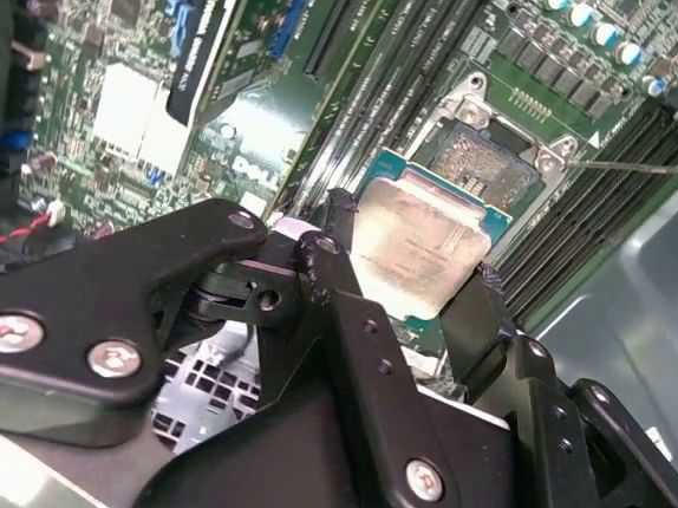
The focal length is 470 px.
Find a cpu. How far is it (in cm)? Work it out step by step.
Position in the image: (419, 252)
Endpoints: (355, 212), (469, 275)
Span in the image = sqrt((469 - 355)**2 + (275 - 212)**2) = 130 px
Actual span ~ 4.1 cm
Distance = focal length * actual span / span in the image = 470 * 4.1 / 130 = 14.8 cm
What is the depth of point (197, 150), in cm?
24.5
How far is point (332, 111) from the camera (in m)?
0.213
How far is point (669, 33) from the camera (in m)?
0.202
